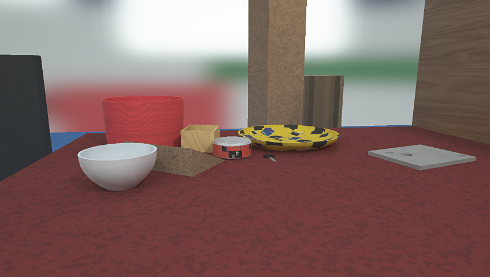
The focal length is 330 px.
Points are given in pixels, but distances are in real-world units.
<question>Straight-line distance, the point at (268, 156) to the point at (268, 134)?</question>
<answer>about 24 cm</answer>
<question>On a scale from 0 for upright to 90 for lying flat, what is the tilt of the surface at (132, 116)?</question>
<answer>about 2 deg</answer>
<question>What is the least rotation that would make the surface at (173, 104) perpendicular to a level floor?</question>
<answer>about 1 deg</answer>
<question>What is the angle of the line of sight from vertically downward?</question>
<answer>about 78 deg</answer>
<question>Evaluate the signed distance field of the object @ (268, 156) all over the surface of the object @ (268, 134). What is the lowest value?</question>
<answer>about 2 cm</answer>
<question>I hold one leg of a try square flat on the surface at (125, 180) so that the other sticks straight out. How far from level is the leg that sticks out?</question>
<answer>about 35 deg</answer>
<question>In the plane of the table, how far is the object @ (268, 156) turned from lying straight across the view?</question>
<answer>about 78 deg</answer>
